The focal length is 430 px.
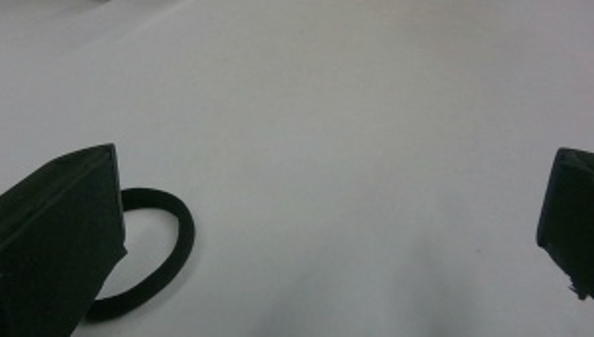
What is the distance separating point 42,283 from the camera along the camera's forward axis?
0.221ft

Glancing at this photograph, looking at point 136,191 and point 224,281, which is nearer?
point 224,281

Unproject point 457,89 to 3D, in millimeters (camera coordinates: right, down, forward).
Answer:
(83, -41, 220)

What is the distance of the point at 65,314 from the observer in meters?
0.073

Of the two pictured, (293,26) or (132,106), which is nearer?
(132,106)

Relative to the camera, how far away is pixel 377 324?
0.450ft

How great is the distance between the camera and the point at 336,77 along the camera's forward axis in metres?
0.224

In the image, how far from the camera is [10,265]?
61 mm

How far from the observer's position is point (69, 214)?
73 mm

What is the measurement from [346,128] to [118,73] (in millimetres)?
124

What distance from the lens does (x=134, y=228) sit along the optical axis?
0.159 meters

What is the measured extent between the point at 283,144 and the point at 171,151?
4.9cm

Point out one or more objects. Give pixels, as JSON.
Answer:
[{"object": "ring", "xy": [153, 249]}]

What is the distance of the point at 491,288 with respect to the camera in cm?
14.6

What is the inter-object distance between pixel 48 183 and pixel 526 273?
14.9 cm

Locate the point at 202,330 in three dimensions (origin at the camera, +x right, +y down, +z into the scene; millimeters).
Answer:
(-29, 50, 135)

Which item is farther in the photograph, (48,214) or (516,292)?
(516,292)

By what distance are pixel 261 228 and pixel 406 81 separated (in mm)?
118
